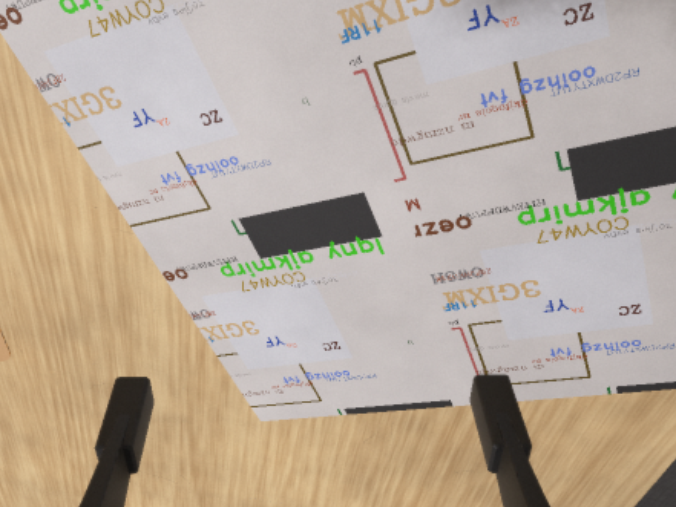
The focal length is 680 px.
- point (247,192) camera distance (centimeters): 25.6
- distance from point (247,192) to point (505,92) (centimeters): 10.0
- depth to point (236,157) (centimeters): 24.5
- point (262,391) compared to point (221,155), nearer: point (221,155)
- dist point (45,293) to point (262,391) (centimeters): 11.5
